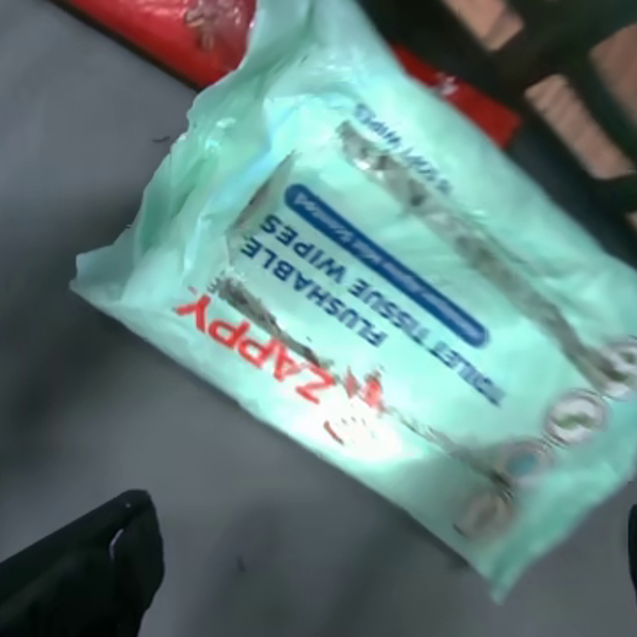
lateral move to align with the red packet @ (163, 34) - left 1.9 inches
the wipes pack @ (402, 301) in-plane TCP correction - right 0.0 inches and up 1.0 inches
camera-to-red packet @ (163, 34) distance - 4.5 inches
